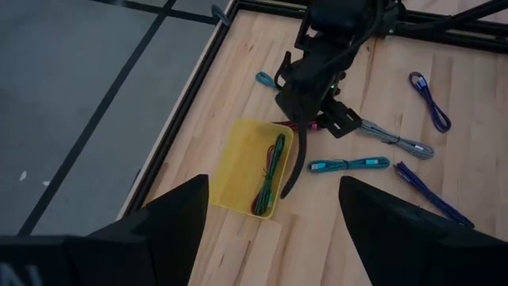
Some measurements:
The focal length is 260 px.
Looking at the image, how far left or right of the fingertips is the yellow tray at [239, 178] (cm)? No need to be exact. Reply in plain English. Lining my fingers up with the yellow tray at [239, 178] takes a sideways move of 5 centimetres left.
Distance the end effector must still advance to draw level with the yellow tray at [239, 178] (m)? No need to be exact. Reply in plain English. Only counting the approach direction, the yellow tray at [239, 178] is forward of the fingertip plane by 0.40 metres.
